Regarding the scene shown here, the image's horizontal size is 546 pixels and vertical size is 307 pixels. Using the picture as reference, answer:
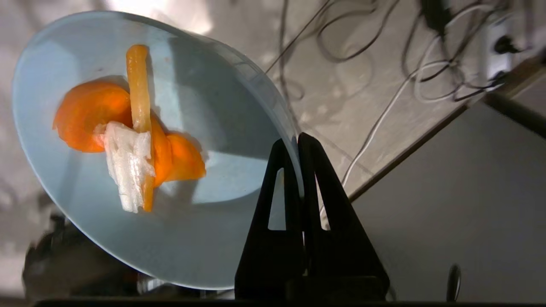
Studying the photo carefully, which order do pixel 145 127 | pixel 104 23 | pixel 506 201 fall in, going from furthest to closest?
pixel 506 201
pixel 145 127
pixel 104 23

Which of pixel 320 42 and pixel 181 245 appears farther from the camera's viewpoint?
pixel 320 42

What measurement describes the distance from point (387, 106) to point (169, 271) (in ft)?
2.452

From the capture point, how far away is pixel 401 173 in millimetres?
884

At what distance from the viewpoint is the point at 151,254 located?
144 millimetres

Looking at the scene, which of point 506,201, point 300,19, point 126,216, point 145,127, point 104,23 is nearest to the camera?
point 104,23

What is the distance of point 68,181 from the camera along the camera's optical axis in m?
0.127

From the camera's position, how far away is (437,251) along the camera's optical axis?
0.707 meters

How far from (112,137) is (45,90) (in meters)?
0.029

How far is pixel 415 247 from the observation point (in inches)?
29.67

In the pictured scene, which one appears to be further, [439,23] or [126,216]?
[439,23]

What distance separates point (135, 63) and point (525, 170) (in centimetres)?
86.6

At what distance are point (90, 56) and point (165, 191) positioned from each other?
82mm

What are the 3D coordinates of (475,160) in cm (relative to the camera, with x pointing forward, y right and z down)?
(74.7, 55.1, 1.7)

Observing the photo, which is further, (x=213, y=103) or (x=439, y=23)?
(x=439, y=23)

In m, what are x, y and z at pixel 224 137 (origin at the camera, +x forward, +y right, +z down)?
(0.142, -0.026, -0.008)

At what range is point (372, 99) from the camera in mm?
736

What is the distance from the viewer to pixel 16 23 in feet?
1.471

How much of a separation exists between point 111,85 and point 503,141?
0.907 meters

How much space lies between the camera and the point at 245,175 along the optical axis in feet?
0.496

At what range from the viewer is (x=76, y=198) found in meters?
0.132

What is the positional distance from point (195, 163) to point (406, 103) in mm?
772

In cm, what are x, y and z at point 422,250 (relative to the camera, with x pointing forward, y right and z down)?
(73.5, 39.8, 26.0)
